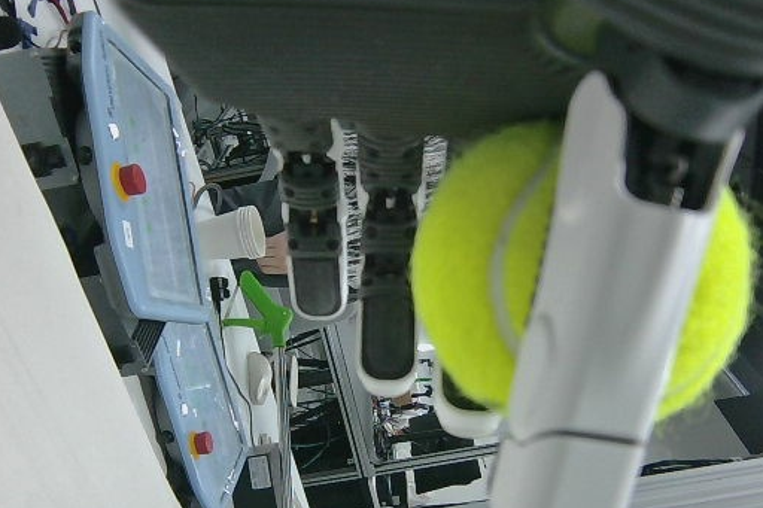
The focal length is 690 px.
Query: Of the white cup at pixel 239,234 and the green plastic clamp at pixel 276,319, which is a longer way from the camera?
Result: green plastic clamp
